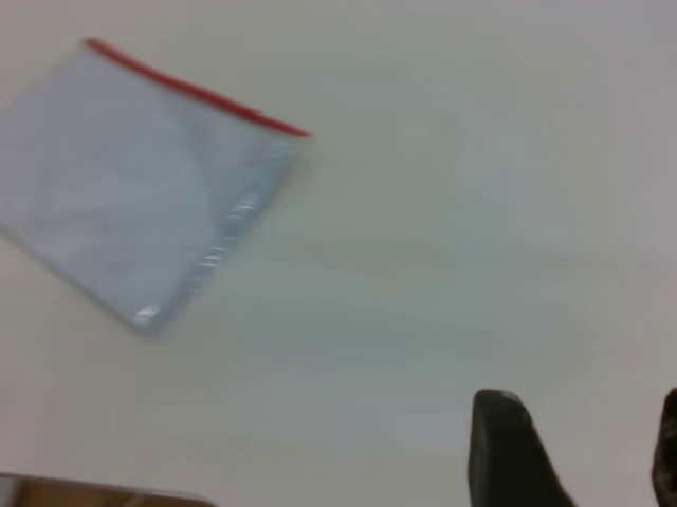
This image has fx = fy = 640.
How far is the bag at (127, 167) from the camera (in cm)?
64.8
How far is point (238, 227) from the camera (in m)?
0.585
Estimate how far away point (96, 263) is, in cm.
57.9
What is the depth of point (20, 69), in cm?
71.3
